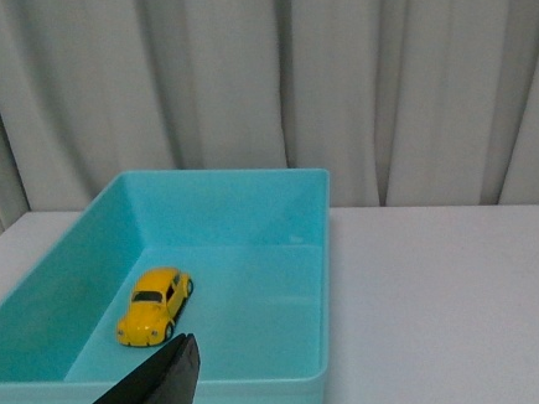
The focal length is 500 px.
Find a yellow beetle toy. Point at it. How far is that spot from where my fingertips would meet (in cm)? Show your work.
Where the fingertips would meet: at (387, 338), depth ≈ 10.2 cm
Yellow beetle toy: at (154, 305), depth ≈ 44.3 cm
Forward = object depth - fingertip depth = 44.3 - 10.2 = 34.1 cm
Right of the fingertips ≈ -17.9 cm
Down from the fingertips ≈ 4.3 cm
Distance = sqrt(forward^2 + right^2 + down^2) = sqrt(34.1^2 + (-17.9)^2 + 4.3^2) = 38.8 cm
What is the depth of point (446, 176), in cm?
65.2
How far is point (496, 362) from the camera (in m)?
0.45
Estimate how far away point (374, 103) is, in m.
0.60
